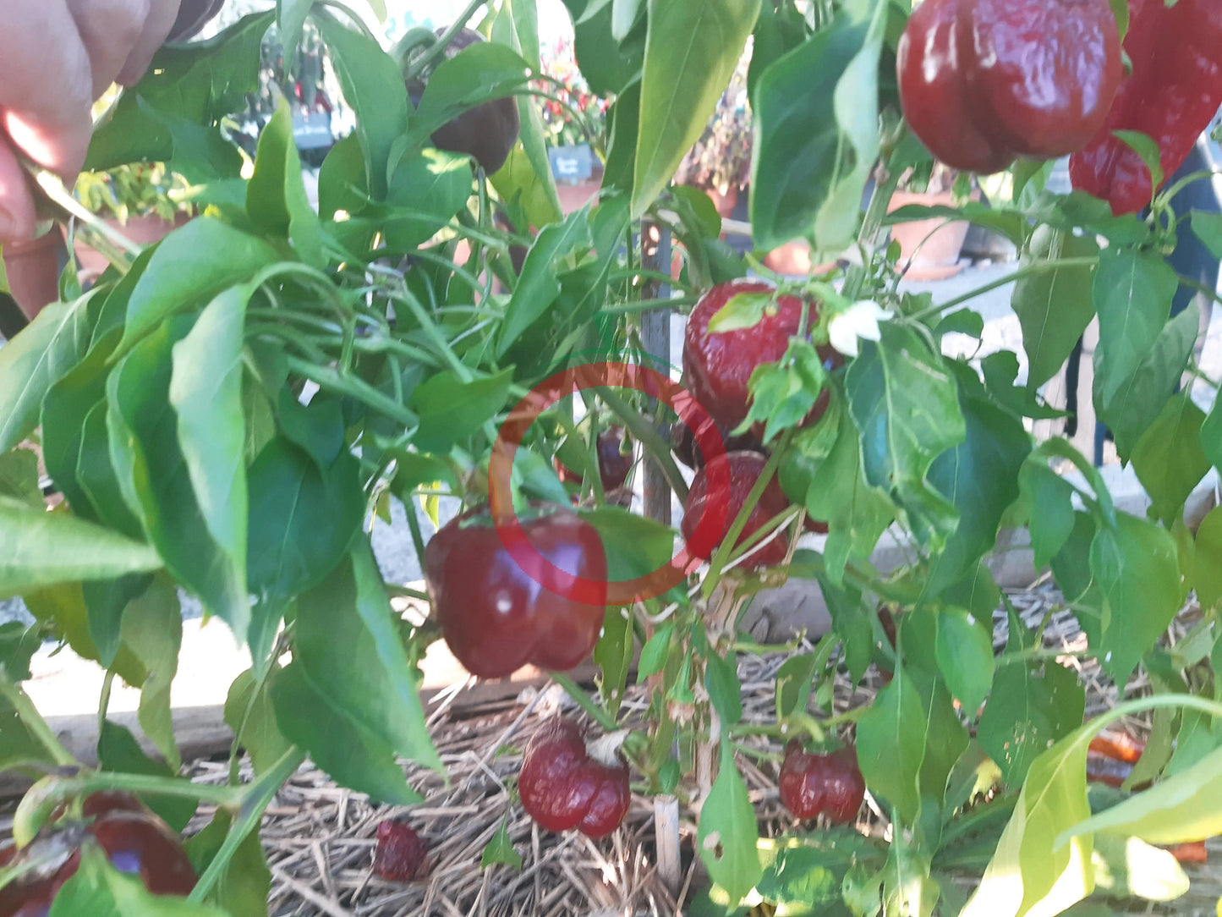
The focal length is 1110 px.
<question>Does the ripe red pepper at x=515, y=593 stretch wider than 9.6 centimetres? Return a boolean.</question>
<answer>false</answer>
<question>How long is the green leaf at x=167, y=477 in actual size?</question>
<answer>It's 10.8 centimetres long.</answer>
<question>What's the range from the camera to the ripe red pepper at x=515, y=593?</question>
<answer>Around 40.0 centimetres.</answer>
